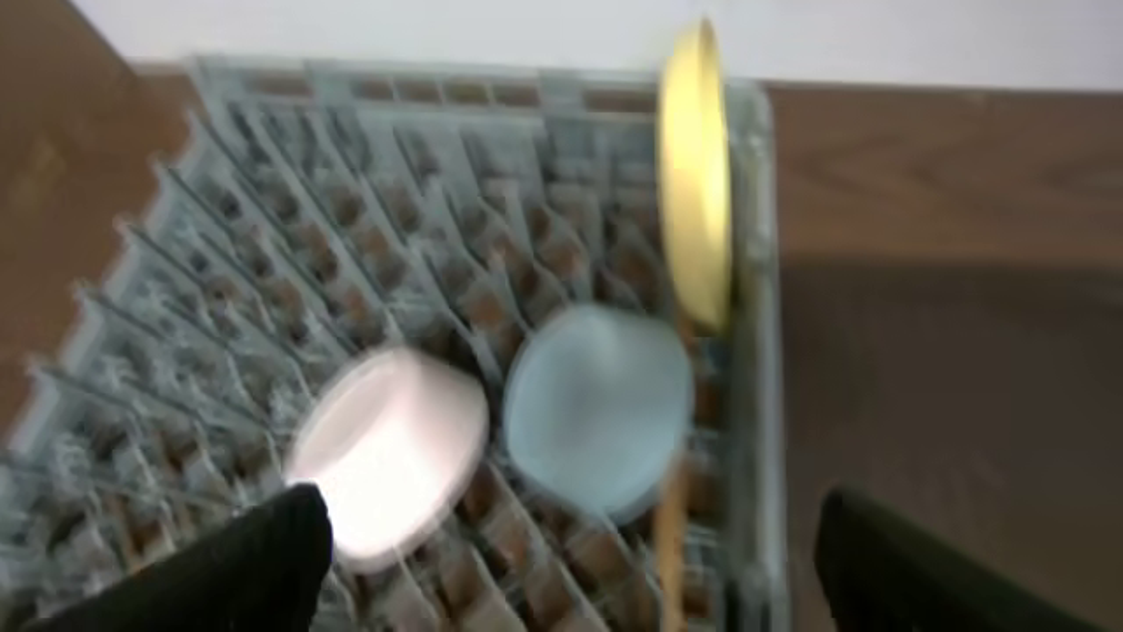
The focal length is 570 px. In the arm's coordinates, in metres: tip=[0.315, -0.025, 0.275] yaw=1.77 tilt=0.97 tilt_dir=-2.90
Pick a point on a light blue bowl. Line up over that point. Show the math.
Light blue bowl: at (600, 408)
Where the gripper would land: (589, 603)
Error right in the picture ≈ 0.008 m
Error up in the picture ≈ 0.091 m
Picture right, in the arm's axes = (cos(yaw), sin(yaw)) = (cos(1.77), sin(1.77)) = (-0.198, 0.980)
Picture up, in the arm's axes = (-sin(yaw), cos(yaw)) = (-0.980, -0.198)
Move = error right · picture right + error up · picture up = 0.008 · (-0.198, 0.980) + 0.091 · (-0.980, -0.198) = (-0.091, -0.010) m
New position = tip + move = (0.315, -0.025) + (-0.091, -0.010) = (0.224, -0.035) m
Distance to move = √((-0.091)² + (-0.010)²) = 0.092 m
Lined up to begin with (within 0.02 m)? 0.092 ≥ 0.02, so no
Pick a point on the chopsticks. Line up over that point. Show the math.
Chopsticks: at (671, 529)
Where the gripper would land: (589, 603)
Error right in the picture ≈ 0.050 m
Error up in the picture ≈ 0.041 m
Picture right, in the arm's axes = (cos(yaw), sin(yaw)) = (cos(1.77), sin(1.77)) = (-0.198, 0.980)
Picture up, in the arm's axes = (-sin(yaw), cos(yaw)) = (-0.980, -0.198)
Move = error right · picture right + error up · picture up = 0.050 · (-0.198, 0.980) + 0.041 · (-0.980, -0.198) = (-0.050, 0.041) m
New position = tip + move = (0.315, -0.025) + (-0.050, 0.041) = (0.265, 0.016) m
Distance to move = √((-0.050)² + 0.041²) = 0.065 m
Lined up to begin with (within 0.02 m)? 0.065 ≥ 0.02, so no
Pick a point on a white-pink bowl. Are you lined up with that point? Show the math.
White-pink bowl: at (388, 446)
Where the gripper would land: (589, 603)
Error right in the picture ≈ -0.096 m
Error up in the picture ≈ 0.064 m
Picture right, in the arm's axes = (cos(yaw), sin(yaw)) = (cos(1.77), sin(1.77)) = (-0.198, 0.980)
Picture up, in the arm's axes = (-sin(yaw), cos(yaw)) = (-0.980, -0.198)
Move = error right · picture right + error up · picture up = -0.096 · (-0.198, 0.980) + 0.064 · (-0.980, -0.198) = (-0.044, -0.107) m
New position = tip + move = (0.315, -0.025) + (-0.044, -0.107) = (0.271, -0.132) m
Distance to move = √((-0.044)² + (-0.107)²) = 0.116 m
Lined up (within 0.02 m)? 0.116 ≥ 0.02, so no
